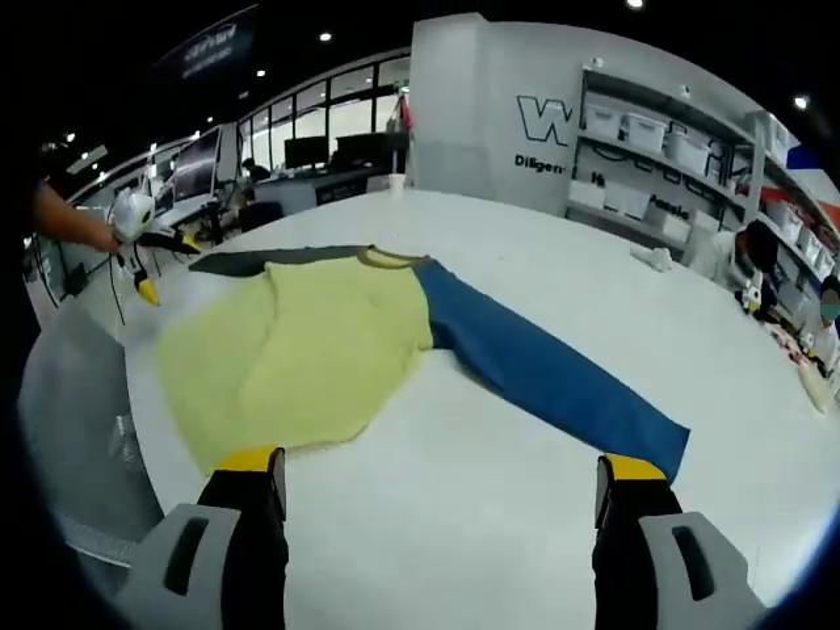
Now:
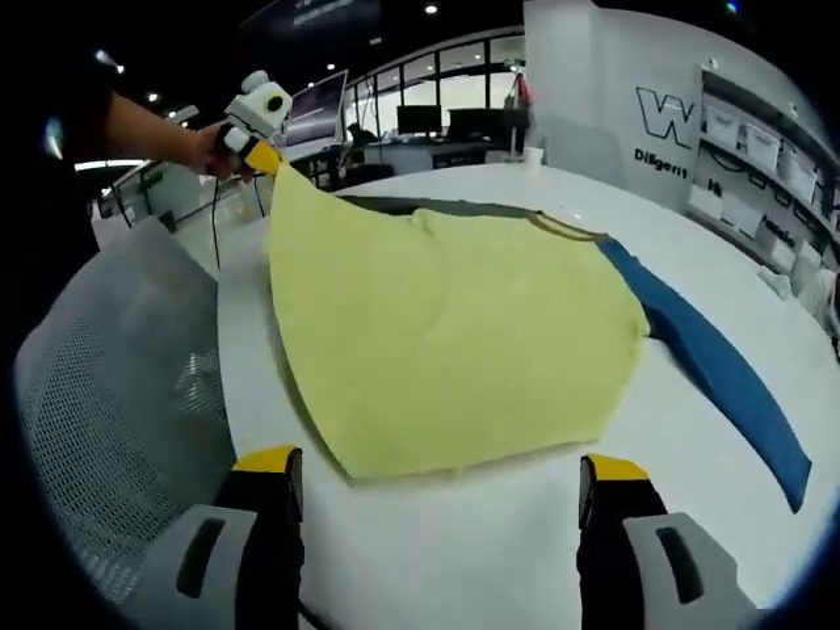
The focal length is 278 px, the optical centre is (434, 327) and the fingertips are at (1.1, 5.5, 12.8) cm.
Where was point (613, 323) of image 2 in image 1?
[395, 343]
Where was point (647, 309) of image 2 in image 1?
[433, 324]
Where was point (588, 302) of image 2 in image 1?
[376, 329]
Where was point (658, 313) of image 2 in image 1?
[443, 326]
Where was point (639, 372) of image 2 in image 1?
[410, 382]
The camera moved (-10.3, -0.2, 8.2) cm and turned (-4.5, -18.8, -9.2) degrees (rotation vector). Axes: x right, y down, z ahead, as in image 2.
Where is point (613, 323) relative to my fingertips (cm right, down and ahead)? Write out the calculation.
In image 1: (395, 343)
Lens distortion: too large to triangulate
Estimated depth ≈ 20.7 cm
Right of the camera ≈ 15.7 cm
Down from the camera ≈ -0.4 cm
From the fingertips = (right, down, depth) - fingertips = (15.7, -0.4, 20.7) - (1.1, 5.5, 12.8) = (14.6, -5.9, 7.9) cm
If I closed now, would that point be between the fingertips? no
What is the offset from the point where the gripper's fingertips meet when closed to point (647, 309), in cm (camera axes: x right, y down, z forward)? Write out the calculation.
In image 1: (433, 324)
Lens distortion: too large to triangulate
Estimated depth ≈ 21.3 cm
Right of the camera ≈ 20.8 cm
Down from the camera ≈ -1.8 cm
From the fingertips = (right, down, depth) - fingertips = (20.8, -1.8, 21.3) - (1.1, 5.5, 12.8) = (19.7, -7.3, 8.5) cm
If I closed now, would that point be between the fingertips? no
